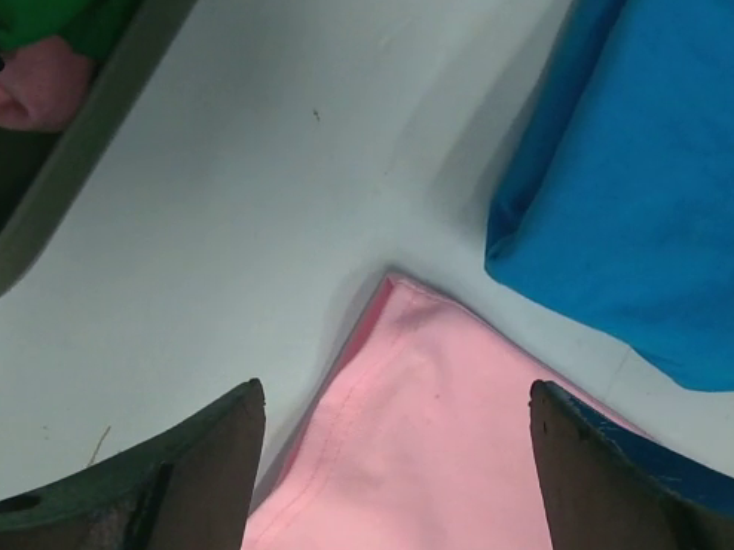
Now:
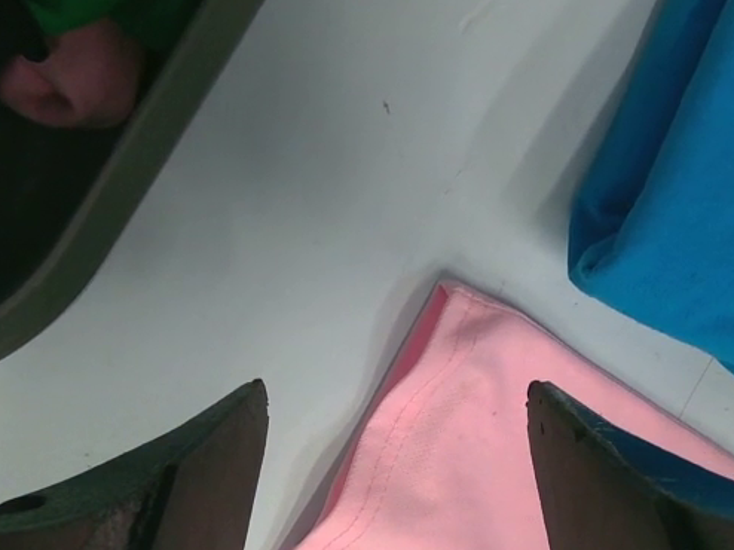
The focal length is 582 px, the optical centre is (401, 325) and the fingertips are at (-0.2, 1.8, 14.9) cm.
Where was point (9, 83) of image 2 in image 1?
out of view
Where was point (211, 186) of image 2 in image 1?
[158, 181]
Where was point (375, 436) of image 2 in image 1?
[326, 412]
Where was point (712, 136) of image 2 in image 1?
[601, 140]
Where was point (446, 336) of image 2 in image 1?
[390, 323]
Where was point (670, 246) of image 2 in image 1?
[565, 238]
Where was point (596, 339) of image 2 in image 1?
[525, 328]
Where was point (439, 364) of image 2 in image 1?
[383, 349]
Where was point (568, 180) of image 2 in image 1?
[486, 183]
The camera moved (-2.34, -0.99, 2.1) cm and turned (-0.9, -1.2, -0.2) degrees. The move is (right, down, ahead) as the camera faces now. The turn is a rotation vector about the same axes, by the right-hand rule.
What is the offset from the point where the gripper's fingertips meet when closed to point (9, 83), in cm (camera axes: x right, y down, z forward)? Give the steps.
In image 1: out of view, so can't triangulate
Depth ~ 13.5 cm
Right of the camera = (x - centre x) * depth / focal length = (9 - 401) * 13.5 / 582 = -9.1 cm
Down from the camera = (y - centre y) * depth / focal length = (83 - 325) * 13.5 / 582 = -5.6 cm
From the fingertips = (right, down, depth) - fingertips = (-9.1, -5.6, 13.5) - (-0.2, 1.8, 14.9) = (-8.9, -7.4, -1.4) cm
Between the fingers? no
